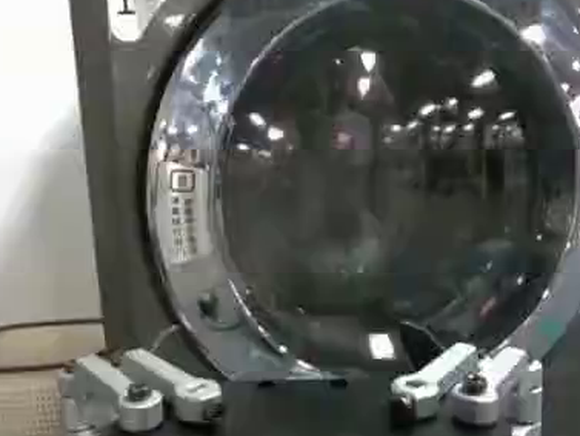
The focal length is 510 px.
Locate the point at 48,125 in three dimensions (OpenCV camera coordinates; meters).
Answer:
(-0.617, -0.236, 1.270)

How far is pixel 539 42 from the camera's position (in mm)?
586

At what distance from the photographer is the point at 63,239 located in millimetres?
1305

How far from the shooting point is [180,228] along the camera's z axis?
539 mm

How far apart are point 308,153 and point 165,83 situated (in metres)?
0.179

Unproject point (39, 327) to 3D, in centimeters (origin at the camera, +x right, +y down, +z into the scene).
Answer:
(-62.3, 27.0, 123.3)

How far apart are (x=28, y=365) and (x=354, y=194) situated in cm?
78.0

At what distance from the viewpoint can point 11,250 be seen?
129.7cm

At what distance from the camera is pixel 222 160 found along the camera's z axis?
543mm

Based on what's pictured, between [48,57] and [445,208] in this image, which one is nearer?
[445,208]

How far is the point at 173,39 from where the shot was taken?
530 millimetres

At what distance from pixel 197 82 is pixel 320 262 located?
25.3 cm

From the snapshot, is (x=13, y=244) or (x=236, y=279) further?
(x=13, y=244)

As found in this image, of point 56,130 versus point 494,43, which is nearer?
point 494,43

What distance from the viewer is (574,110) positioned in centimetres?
60.3

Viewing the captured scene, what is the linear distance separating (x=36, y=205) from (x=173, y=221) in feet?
3.031

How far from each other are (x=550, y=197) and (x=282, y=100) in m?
0.348

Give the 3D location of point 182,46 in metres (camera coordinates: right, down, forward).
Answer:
(-0.113, -0.178, 0.526)

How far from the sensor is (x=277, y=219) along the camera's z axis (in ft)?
1.953

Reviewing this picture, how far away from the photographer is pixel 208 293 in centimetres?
55.5

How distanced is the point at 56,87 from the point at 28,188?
27.0 cm
